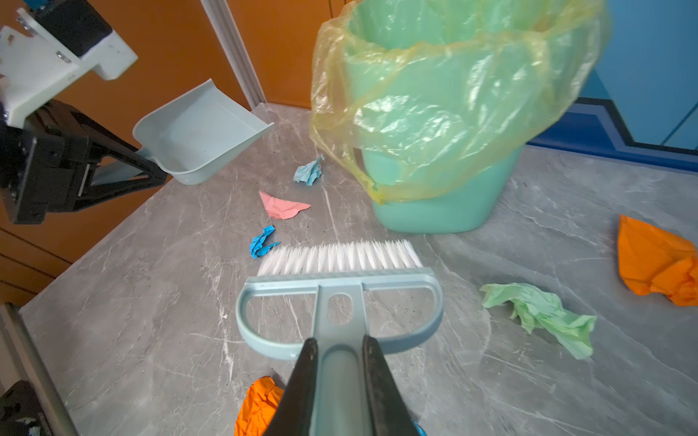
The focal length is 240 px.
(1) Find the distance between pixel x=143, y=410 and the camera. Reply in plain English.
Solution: Looking through the camera, pixel x=143, y=410 is about 32.0 centimetres away.
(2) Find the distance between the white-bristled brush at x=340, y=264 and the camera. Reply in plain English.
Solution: Looking through the camera, the white-bristled brush at x=340, y=264 is about 12.9 centimetres away.
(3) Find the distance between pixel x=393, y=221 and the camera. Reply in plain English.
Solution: Looking through the camera, pixel x=393, y=221 is about 37.6 centimetres away.
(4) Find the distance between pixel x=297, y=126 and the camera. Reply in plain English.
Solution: Looking through the camera, pixel x=297, y=126 is about 66.6 centimetres away.
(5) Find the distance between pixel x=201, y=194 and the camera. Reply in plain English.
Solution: Looking through the camera, pixel x=201, y=194 is about 56.8 centimetres away.
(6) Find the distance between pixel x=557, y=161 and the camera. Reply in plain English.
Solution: Looking through the camera, pixel x=557, y=161 is about 43.4 centimetres away.
